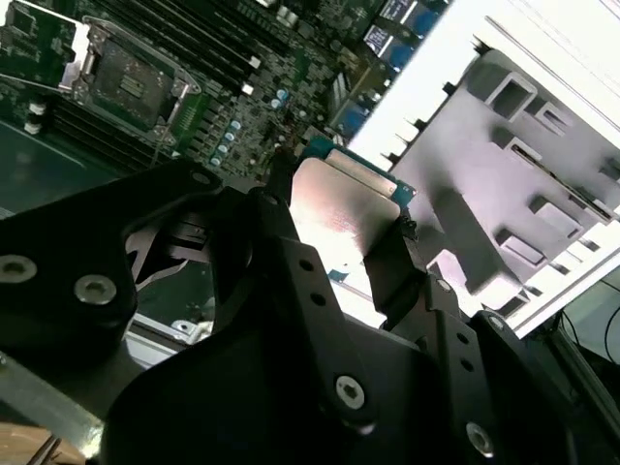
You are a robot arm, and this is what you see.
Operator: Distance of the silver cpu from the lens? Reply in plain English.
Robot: Depth: 14.4 cm.
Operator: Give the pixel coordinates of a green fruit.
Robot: I can't answer that: there isn't a green fruit in the photo.
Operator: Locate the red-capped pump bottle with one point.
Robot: I can't see the red-capped pump bottle here.
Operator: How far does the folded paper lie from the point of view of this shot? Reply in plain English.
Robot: This photo doesn't show any folded paper.
